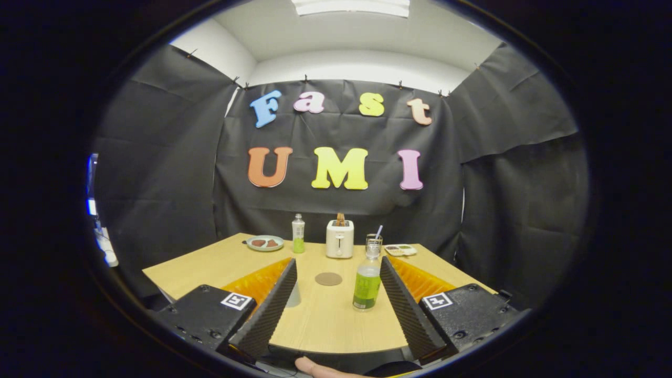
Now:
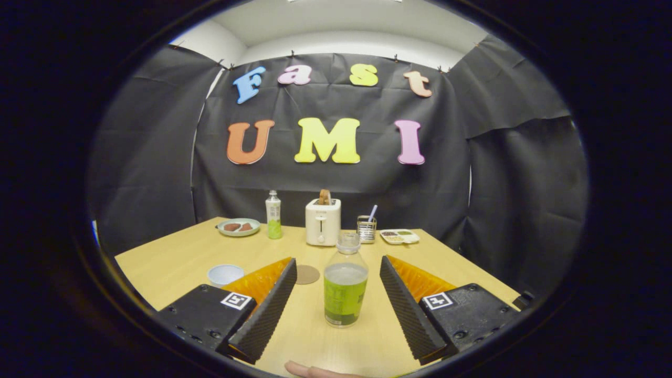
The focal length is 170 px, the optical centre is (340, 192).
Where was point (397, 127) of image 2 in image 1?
[400, 156]
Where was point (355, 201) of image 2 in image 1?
[364, 221]
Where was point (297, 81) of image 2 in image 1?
[312, 109]
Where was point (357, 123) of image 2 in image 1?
[365, 152]
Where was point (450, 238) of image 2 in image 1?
[444, 250]
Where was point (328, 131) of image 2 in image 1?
[341, 160]
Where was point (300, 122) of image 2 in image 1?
[316, 150]
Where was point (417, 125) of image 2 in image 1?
[417, 153]
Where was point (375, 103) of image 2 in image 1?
[381, 133]
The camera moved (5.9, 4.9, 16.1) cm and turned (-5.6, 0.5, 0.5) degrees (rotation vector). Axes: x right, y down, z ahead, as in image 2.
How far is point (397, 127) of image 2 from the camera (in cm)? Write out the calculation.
Match in image 1: (400, 156)
Lens distortion: too large to triangulate
Depth ≈ 87.4 cm
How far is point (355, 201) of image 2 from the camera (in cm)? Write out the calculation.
Match in image 1: (364, 221)
Lens distortion: small
With the camera's turn undone = (364, 221) rotated by (5.6, -0.5, -0.5) degrees = (362, 204)
Shift in x = 362 - 355 = 7 px, too small to triangulate
Depth ≈ 87.5 cm
